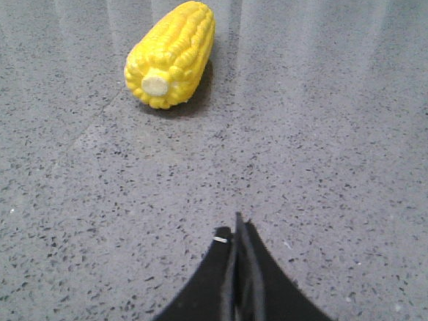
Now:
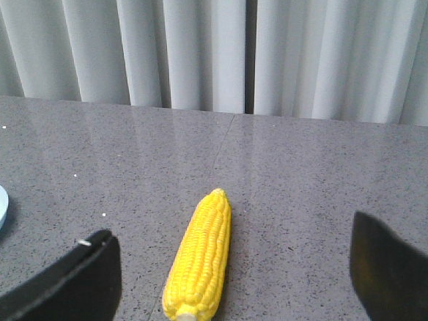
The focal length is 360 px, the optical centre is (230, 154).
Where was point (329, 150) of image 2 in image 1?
[329, 7]
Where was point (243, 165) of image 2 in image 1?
[231, 10]
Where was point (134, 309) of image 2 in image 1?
[90, 96]
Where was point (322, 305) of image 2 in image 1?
[321, 106]
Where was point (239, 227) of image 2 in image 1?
[224, 49]
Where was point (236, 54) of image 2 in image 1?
out of view
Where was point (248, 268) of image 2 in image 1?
[233, 77]
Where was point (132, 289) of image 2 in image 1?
[88, 82]
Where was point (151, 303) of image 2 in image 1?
[112, 93]
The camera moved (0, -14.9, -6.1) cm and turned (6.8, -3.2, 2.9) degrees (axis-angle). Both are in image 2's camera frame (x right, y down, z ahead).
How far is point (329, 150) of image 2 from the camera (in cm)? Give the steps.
Same point in image 1: (329, 7)
Lens distortion: small
Without the rotation = (329, 7) rotated by (-6.8, 3.2, -2.9) degrees = (340, 48)
Shift in y = 48 - 150 = -102 px
Pixels from centre = 48 - 154 = -106 px
Depth = (focal length * move down - pixels from centre * move ahead) / shift = (360 * (-14.9) - (-106) * (-6.1)) / (-102) = (-5364 - 646.6) / (-102) = -6010.6 / (-102) = 58.9 cm
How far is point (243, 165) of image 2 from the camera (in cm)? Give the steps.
Same point in image 1: (231, 10)
Lens distortion: small
Without the rotation = (231, 10) rotated by (-6.8, 3.2, -2.9) degrees = (245, 57)
Shift in y = 57 - 165 = -108 px
Pixels from centre = 57 - 154 = -97 px
Depth = (focal length * move down - pixels from centre * move ahead) / shift = (360 * (-14.9) - (-97) * (-6.1)) / (-108) = (-5364 - 591.7) / (-108) = -5955.7 / (-108) = 55.1 cm
